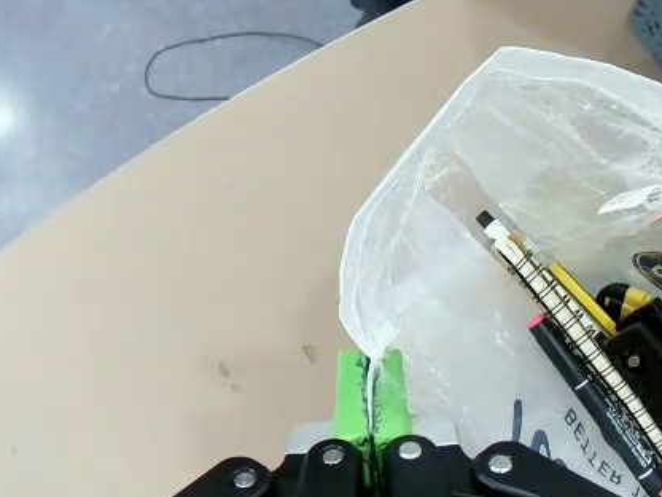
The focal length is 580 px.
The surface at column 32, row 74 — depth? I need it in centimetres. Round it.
154
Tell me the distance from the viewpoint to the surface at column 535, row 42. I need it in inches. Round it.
16
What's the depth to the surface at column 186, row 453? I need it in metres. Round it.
0.37
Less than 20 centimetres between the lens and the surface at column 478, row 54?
no
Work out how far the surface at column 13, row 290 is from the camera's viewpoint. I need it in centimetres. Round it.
41
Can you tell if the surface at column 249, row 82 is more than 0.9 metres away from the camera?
yes
